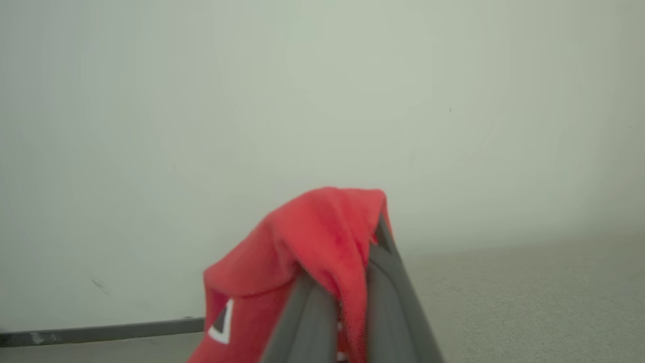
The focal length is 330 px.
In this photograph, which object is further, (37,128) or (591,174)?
(591,174)

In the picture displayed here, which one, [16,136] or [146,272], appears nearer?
[16,136]

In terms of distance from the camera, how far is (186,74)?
71.6cm

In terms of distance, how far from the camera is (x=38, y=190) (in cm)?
76.7

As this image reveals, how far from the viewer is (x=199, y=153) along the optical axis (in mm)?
769

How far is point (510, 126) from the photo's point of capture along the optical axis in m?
0.79

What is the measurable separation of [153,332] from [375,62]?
0.92 metres

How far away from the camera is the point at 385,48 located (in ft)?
2.36

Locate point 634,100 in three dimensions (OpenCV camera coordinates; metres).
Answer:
(0.790, -0.209, 0.796)

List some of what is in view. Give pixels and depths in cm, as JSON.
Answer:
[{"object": "seat", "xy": [574, 314], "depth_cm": 43.4}]

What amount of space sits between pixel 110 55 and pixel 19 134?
0.28 m

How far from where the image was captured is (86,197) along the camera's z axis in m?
0.78

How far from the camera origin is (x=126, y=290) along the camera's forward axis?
86.0cm

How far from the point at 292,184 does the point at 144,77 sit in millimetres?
378

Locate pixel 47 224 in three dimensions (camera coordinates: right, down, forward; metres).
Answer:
(-0.658, 0.104, 0.792)

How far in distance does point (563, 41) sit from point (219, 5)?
0.74m

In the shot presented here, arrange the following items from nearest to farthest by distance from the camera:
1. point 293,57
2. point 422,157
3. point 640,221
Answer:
point 293,57
point 422,157
point 640,221

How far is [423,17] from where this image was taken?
703mm
